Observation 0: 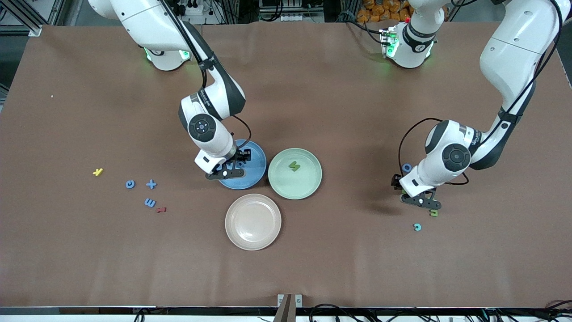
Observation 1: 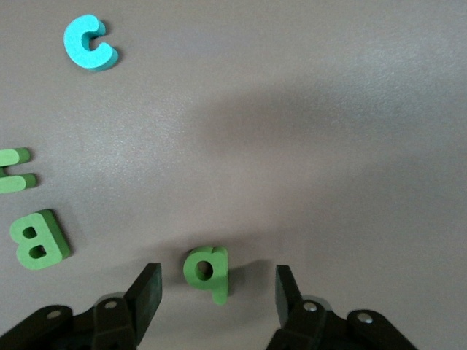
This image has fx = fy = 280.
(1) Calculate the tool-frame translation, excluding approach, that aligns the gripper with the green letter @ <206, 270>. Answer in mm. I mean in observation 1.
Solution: left: 7 mm, up: 7 mm
